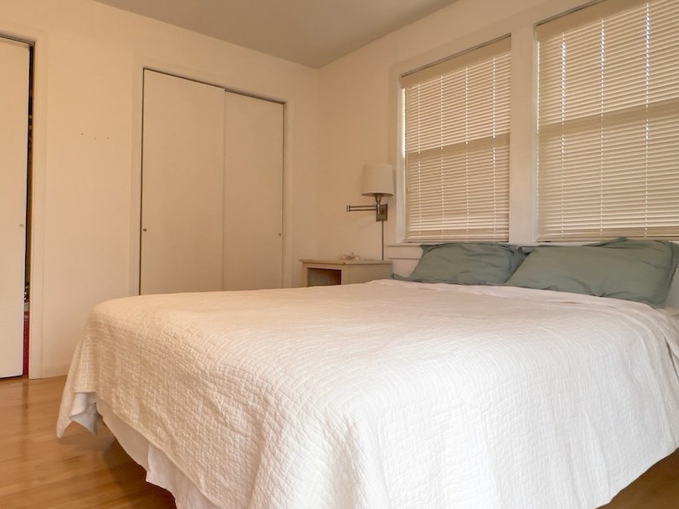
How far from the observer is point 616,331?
149cm

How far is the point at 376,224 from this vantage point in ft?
12.3

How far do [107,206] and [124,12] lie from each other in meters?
1.45

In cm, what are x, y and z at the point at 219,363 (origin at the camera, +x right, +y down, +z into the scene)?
(-27, 25, 100)

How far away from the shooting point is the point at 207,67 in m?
3.66

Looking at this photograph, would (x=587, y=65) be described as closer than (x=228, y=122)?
Yes

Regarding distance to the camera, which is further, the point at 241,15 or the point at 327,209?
the point at 327,209

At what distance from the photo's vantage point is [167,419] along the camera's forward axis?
3.80 feet

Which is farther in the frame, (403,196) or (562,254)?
(403,196)

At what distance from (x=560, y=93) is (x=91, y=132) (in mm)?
3080

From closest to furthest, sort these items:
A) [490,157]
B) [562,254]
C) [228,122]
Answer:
[562,254], [490,157], [228,122]

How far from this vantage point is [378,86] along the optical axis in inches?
148

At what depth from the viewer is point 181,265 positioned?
11.6 feet

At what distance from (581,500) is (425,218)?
2463 millimetres

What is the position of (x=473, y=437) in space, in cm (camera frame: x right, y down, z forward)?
(27, 37, 91)

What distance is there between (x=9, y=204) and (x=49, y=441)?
1.75 meters

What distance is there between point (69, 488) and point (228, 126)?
3038 millimetres

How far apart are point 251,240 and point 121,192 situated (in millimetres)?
1175

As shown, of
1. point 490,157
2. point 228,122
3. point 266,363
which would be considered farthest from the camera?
point 228,122

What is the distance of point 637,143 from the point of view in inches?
93.2

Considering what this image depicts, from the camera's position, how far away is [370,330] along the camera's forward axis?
4.07 feet

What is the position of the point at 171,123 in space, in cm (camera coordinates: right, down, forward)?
(-134, -104, 350)

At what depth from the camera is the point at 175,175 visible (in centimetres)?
352
